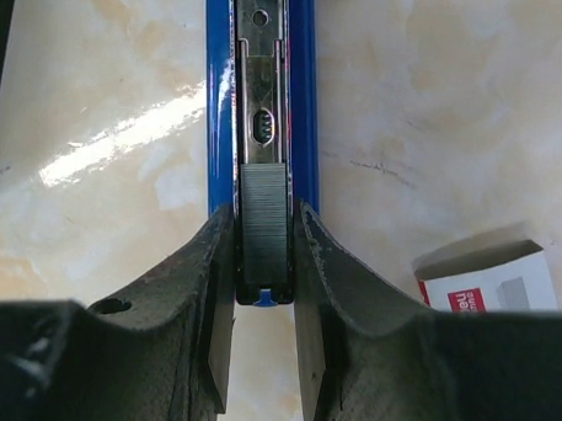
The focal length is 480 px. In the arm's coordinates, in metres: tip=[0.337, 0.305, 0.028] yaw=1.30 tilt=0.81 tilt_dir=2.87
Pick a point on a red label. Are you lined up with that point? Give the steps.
Red label: pixel (467, 300)
Where the gripper would land if lowered straight down: (265, 217)
Offset right in the image: about 0.063 m
Offset up in the image: about -0.026 m
Image right, in the arm's axes = (cos(yaw), sin(yaw)) = (cos(1.30), sin(1.30)) = (0.267, 0.964)
Image up, in the arm's axes = (-sin(yaw), cos(yaw)) = (-0.964, 0.267)
Move = offset right * image right + offset up * image up = 0.063 * (0.267, 0.964) + (-0.026) * (-0.964, 0.267) = (0.042, 0.054) m
New position = tip + move = (0.337, 0.305) + (0.042, 0.054) = (0.379, 0.359) m
Distance to move = sqrt(0.042^2 + 0.054^2) = 0.068 m
Lined up (within 0.02 m)? 0.068 >= 0.02, so no
